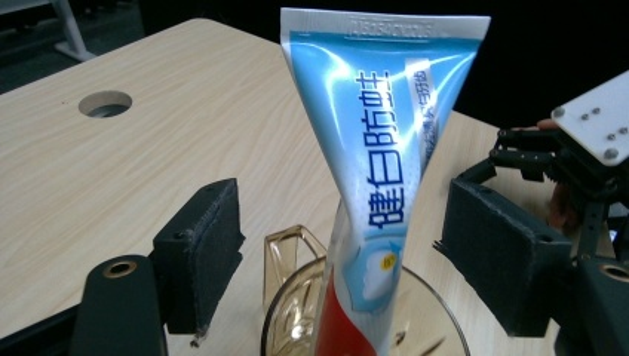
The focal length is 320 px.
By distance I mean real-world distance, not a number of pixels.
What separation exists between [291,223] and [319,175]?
2.49 inches

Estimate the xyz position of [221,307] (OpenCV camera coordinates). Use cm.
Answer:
(-6.2, 8.6, 21.3)

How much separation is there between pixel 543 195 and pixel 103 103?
49.2cm

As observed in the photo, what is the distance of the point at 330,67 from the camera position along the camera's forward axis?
0.292 feet

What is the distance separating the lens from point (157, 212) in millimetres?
255

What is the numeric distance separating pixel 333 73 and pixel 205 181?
22.2cm

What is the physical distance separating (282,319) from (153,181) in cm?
20.2

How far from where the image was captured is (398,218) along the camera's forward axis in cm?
8.7

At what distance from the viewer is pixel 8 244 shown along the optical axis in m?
0.220

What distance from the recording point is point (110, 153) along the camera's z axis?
0.952ft

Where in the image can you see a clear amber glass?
(297, 295)

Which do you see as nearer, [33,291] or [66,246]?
[33,291]

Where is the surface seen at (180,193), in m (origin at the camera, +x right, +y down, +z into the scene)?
(-0.113, 0.013, 0.271)

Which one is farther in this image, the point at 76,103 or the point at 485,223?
the point at 76,103

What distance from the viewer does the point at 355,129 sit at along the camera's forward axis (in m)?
0.087

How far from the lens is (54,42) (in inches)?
63.27

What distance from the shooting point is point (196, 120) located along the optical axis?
33.8cm
